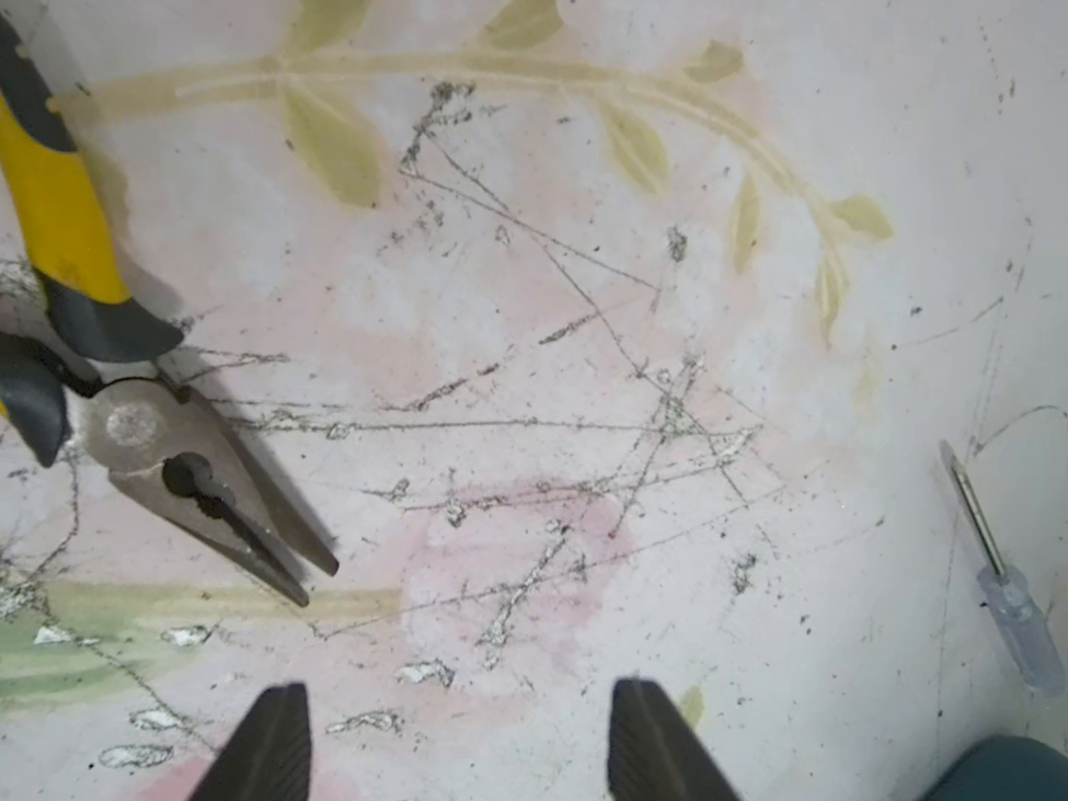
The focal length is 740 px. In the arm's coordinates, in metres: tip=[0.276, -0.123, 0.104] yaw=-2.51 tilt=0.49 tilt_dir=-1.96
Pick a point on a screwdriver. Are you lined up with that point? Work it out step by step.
Screwdriver: pixel (1024, 630)
Going straight down, the gripper lands at: (305, 460)
Gap right in the picture ≈ 0.304 m
Gap up in the picture ≈ -0.125 m
Picture right, in the arm's axes = (cos(yaw), sin(yaw)) = (cos(-2.51), sin(-2.51)) = (-0.807, -0.590)
Picture up, in the arm's axes = (-sin(yaw), cos(yaw)) = (0.590, -0.807)
Move = gap right × picture right + gap up × picture up = 0.304 × (-0.807, -0.590) + (-0.125) × (0.590, -0.807) = (-0.319, -0.078) m
Goal = tip + move = (0.276, -0.123) + (-0.319, -0.078) = (-0.043, -0.201) m
Distance to move = √((-0.319)² + (-0.078)²) = 0.328 m
Lined up (within 0.02 m)? 0.328 ≥ 0.02, so no
